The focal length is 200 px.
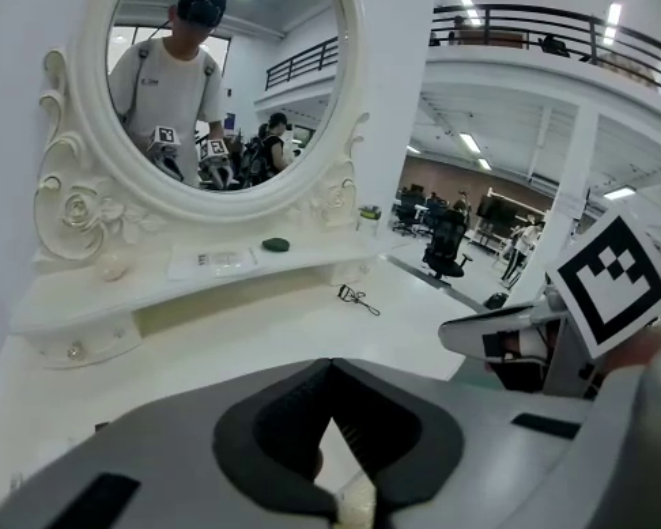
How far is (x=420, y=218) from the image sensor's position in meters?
4.671

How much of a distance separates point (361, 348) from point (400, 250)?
3.396 meters

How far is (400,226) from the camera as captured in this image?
4.646 m

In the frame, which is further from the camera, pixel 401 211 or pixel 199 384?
pixel 401 211

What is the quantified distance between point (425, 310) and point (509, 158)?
225.66 inches

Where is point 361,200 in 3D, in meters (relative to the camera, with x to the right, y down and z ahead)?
(0.093, -0.193, 0.599)

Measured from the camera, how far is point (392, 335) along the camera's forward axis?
37.8 centimetres

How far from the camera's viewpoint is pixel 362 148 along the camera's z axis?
1.631 feet

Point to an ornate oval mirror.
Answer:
[212,61]

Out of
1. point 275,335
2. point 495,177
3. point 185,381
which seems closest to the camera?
point 185,381

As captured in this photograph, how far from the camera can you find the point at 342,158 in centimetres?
46.1

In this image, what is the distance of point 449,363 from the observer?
0.330 m

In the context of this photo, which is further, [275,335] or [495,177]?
[495,177]

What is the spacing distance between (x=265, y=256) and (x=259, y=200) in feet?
0.363

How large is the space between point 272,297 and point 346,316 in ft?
0.510

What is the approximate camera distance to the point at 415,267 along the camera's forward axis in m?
2.976

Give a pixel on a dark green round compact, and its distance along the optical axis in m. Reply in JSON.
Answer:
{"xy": [276, 242], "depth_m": 0.404}

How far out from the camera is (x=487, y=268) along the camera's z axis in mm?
3783

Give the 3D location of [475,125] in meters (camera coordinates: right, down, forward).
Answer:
(2.892, -2.747, 3.102)
